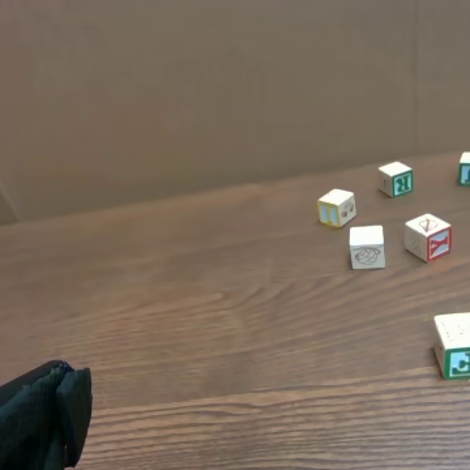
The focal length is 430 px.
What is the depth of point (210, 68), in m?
0.557
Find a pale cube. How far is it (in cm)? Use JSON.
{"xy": [364, 235], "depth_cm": 39.3}
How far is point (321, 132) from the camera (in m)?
0.594
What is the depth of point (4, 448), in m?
0.075
